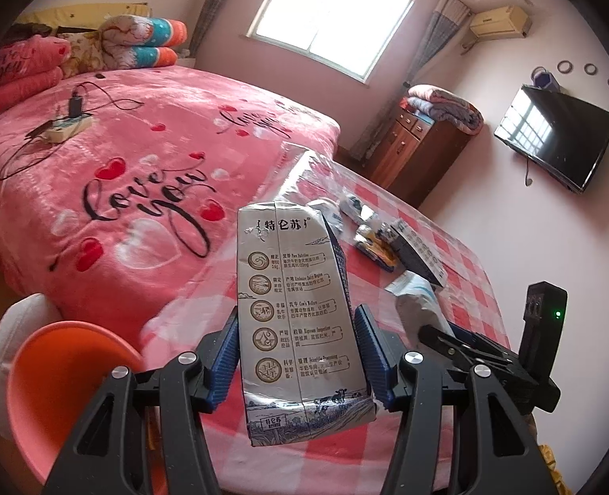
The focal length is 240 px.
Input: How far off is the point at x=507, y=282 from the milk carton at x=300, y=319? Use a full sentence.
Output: The milk carton at x=300, y=319 and the point at x=507, y=282 sit about 1070 millimetres from each other.
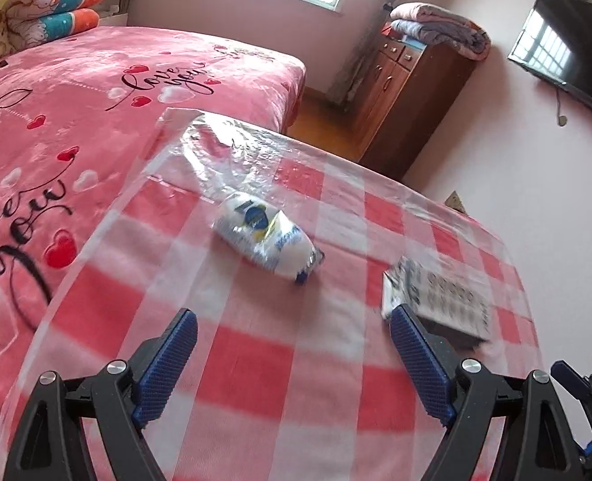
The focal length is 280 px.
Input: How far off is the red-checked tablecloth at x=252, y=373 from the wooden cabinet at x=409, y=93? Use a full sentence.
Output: The wooden cabinet at x=409, y=93 and the red-checked tablecloth at x=252, y=373 sit about 1494 millimetres from each other.
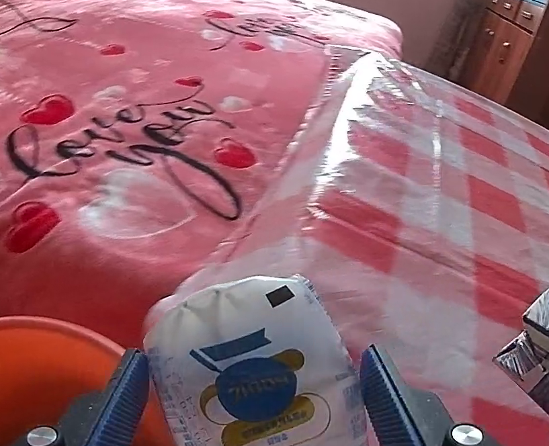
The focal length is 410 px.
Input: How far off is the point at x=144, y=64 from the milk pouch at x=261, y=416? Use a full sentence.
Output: The milk pouch at x=261, y=416 and the point at x=144, y=64 sit about 669 millimetres from each other.
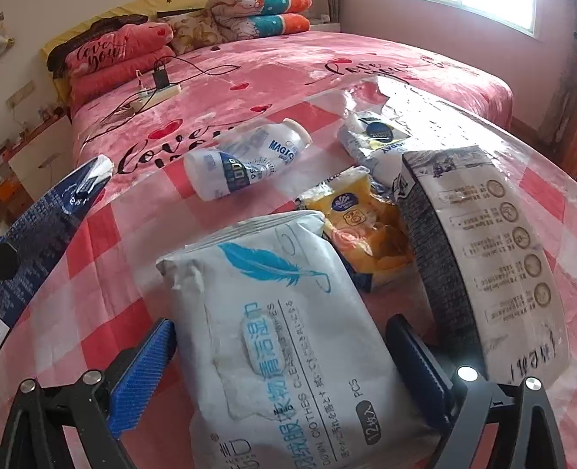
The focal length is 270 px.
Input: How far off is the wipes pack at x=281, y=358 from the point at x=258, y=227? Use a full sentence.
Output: The point at x=258, y=227 and the wipes pack at x=281, y=358 sit about 63 millimetres from each other.
